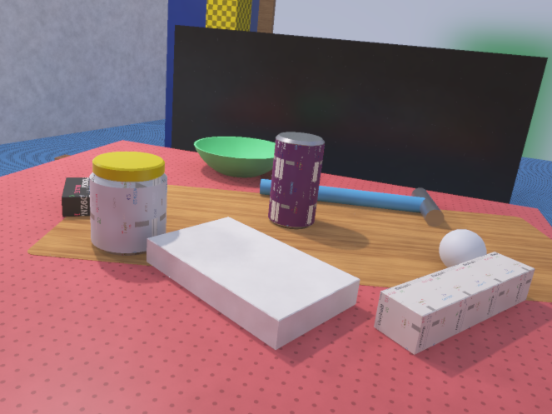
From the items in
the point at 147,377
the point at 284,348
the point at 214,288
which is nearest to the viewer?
the point at 147,377

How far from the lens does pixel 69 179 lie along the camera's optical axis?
2.174ft

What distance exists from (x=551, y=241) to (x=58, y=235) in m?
0.673

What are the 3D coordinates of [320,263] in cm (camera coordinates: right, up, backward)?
(4.5, -5.8, -48.8)

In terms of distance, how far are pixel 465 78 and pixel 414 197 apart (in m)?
0.449

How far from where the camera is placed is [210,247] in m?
0.497

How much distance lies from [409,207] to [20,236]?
54.7 centimetres

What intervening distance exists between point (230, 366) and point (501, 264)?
313 mm

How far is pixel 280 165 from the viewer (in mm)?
620

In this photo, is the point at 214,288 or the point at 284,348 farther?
the point at 214,288

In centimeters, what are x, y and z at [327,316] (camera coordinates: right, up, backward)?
(4.7, -10.0, -44.0)

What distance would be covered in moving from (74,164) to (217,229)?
42.2 cm

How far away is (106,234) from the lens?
50.9cm

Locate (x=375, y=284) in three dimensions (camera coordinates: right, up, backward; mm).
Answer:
(108, -84, -520)

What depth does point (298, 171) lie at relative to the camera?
61.3cm

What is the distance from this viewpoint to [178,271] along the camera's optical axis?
0.472 m

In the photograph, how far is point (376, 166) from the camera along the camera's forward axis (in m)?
1.160

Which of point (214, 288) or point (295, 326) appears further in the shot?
point (214, 288)

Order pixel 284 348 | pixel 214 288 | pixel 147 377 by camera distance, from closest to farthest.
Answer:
1. pixel 147 377
2. pixel 284 348
3. pixel 214 288

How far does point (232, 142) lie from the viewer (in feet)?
3.116

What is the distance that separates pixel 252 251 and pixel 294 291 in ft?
0.281

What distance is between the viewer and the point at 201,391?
13.44 inches
